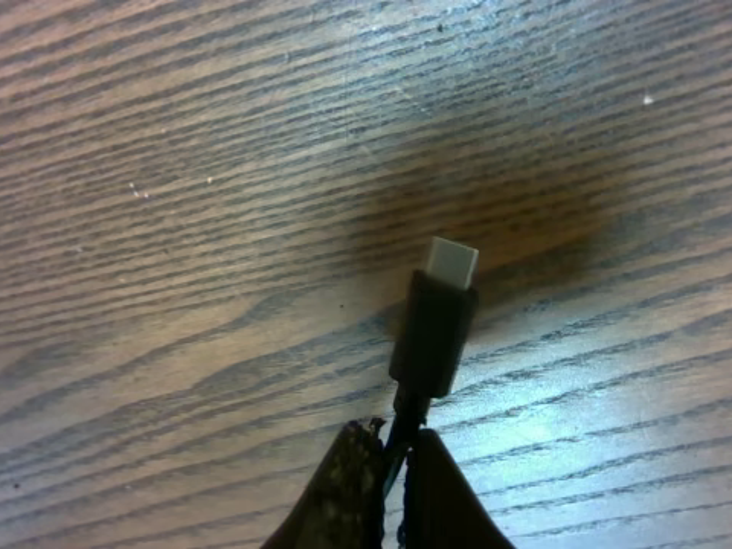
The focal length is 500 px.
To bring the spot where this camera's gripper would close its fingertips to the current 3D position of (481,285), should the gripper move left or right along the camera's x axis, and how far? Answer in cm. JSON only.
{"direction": "right", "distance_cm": 2.0}

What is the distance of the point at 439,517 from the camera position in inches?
2.36

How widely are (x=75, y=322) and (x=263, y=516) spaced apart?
0.248 ft

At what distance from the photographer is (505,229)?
0.107m

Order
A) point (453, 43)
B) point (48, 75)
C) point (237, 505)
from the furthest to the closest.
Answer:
point (237, 505) → point (48, 75) → point (453, 43)

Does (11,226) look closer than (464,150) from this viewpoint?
No

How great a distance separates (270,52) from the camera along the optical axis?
0.107 metres

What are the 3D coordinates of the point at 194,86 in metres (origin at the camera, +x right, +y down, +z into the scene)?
(-0.038, -0.042, 0.113)

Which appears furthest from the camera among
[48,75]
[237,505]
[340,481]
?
[237,505]

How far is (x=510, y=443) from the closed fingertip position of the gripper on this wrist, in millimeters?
41

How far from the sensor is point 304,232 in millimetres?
118

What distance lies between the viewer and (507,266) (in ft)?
0.358

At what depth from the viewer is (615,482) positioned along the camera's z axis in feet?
0.388

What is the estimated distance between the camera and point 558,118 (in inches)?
3.86

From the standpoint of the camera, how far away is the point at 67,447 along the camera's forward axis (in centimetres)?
15.5

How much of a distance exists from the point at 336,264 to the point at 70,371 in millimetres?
86

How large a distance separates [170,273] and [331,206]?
47 mm

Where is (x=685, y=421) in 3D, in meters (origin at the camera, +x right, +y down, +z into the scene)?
(0.075, 0.034, 0.110)

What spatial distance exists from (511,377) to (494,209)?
0.134 ft

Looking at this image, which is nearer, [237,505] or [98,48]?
[98,48]

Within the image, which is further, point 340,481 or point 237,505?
point 237,505

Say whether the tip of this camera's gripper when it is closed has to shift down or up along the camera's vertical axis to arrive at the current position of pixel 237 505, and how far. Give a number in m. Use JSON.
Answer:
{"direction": "down", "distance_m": 0.033}

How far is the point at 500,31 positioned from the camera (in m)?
0.096

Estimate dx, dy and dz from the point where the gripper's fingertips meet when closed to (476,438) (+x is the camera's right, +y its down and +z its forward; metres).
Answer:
(0.021, 0.007, 0.029)

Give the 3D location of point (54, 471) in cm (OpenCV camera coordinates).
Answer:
(-9.6, 6.1, 15.9)

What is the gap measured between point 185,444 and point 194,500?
0.065 ft

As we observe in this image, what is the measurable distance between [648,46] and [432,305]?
0.065m
